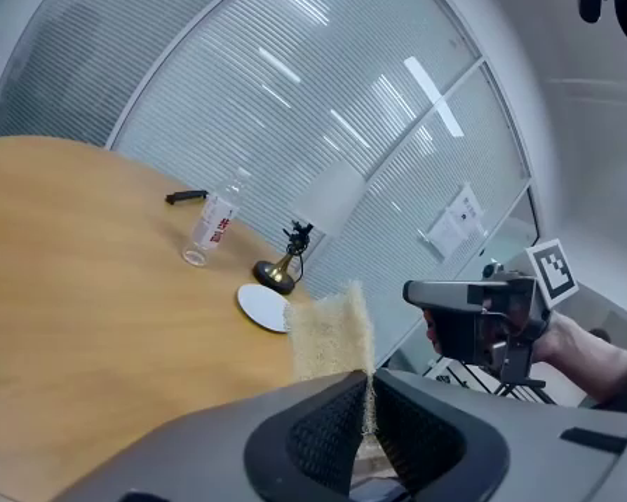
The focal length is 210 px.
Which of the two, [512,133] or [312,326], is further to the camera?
[512,133]

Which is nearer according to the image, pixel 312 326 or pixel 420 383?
pixel 420 383

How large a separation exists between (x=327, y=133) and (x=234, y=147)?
419mm

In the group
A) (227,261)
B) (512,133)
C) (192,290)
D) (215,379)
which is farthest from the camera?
(512,133)

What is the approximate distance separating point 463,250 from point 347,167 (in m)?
1.349

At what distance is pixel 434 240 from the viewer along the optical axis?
126.0 centimetres

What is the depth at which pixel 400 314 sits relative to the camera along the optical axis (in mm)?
1459

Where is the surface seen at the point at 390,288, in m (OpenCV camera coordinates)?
(0.514, 0.252, 1.347)

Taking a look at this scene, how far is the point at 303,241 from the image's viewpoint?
615mm

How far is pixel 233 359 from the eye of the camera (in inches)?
12.36

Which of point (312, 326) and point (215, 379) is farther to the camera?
point (215, 379)

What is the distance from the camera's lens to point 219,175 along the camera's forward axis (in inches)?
36.76

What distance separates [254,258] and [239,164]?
49.0cm

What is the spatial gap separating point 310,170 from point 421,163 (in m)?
0.629

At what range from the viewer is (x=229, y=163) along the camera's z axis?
0.921 m

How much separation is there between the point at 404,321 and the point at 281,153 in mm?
1426

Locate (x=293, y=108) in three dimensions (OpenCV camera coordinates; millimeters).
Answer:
(-111, -634, 879)

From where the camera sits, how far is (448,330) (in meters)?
0.197

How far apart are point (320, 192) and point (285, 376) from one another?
411 millimetres

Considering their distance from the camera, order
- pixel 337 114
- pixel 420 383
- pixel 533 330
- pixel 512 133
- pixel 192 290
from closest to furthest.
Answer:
1. pixel 420 383
2. pixel 533 330
3. pixel 192 290
4. pixel 337 114
5. pixel 512 133

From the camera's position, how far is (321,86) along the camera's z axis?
0.855 metres

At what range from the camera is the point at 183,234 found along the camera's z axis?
53.7 cm

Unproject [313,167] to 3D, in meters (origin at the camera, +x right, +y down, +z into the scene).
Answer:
(-0.009, -0.398, 0.996)
